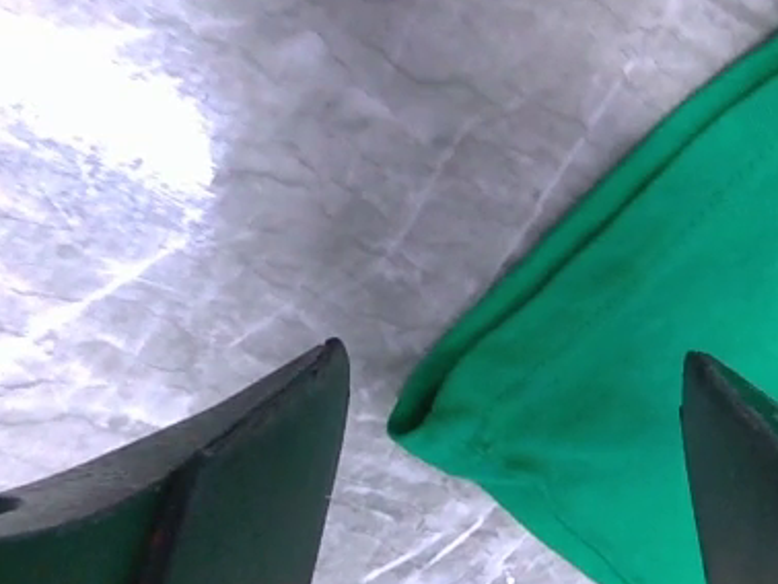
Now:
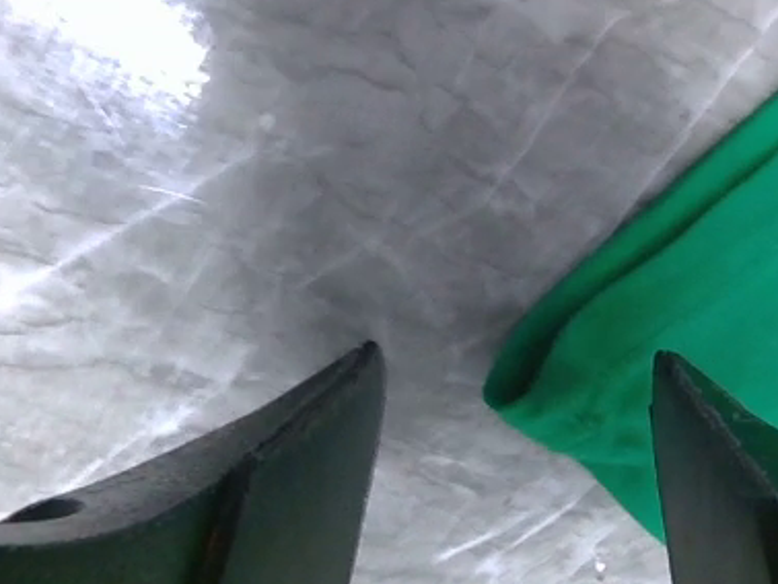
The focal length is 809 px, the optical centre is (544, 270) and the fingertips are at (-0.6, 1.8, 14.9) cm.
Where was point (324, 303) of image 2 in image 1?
[251, 358]
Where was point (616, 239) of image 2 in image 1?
[491, 295]
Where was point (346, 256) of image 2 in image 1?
[267, 319]
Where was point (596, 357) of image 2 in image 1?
[482, 393]
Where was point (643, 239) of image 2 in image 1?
[513, 293]
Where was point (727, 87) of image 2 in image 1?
[567, 170]
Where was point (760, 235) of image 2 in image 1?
[610, 285]
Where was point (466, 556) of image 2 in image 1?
[390, 575]
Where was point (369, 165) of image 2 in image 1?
[282, 245]
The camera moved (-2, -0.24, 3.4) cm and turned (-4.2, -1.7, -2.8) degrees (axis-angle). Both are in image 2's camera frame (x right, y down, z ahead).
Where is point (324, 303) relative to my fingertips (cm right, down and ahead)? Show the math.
In image 1: (251, 358)
Lens distortion: small
Without the rotation = (251, 358) rotated by (4.2, 1.7, 2.8) degrees = (277, 284)
Parallax in x = 277 - 324 = -47 px
Pixels from centre = 277 - 544 = -267 px
Depth = (focal length × move right - pixels from centre × move ahead) / parallax = (809 × (-2) - (-267) × 3.4) / (-47) = (-1618 - (-907.8)) / (-47) = -710.2 / (-47) = 15.1 cm
Right of the camera = (x - centre x) × depth / focal length = (324 - 544) × 15.1 / 809 = -4.1 cm
Down from the camera = (y - centre y) × depth / focal length = (303 - 270) × 15.1 / 809 = 0.6 cm
Offset = (right, down, depth) - fingertips = (-4.1, 0.6, 15.1) - (-0.6, 1.8, 14.9) = (-3.5, -1.2, 0.2) cm
Between the fingers? maybe
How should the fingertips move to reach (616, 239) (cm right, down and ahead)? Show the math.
In image 1: (491, 295)
Lens distortion: small
Without the rotation = (491, 295) rotated by (4.2, 1.7, 2.8) degrees = (515, 234)
Parallax in x = 515 - 616 = -101 px
Pixels from centre = 515 - 544 = -29 px
Depth = (focal length × move right - pixels from centre × move ahead) / parallax = (809 × (-2) - (-29) × 3.4) / (-101) = (-1618 - (-98.6)) / (-101) = -1519.4 / (-101) = 15.0 cm
Right of the camera = (x - centre x) × depth / focal length = (616 - 544) × 15.0 / 809 = 1.3 cm
Down from the camera = (y - centre y) × depth / focal length = (239 - 270) × 15.0 / 809 = -0.6 cm
Offset = (right, down, depth) - fingertips = (1.3, -0.6, 15.0) - (-0.6, 1.8, 14.9) = (1.9, -2.4, 0.1) cm
Between the fingers? no
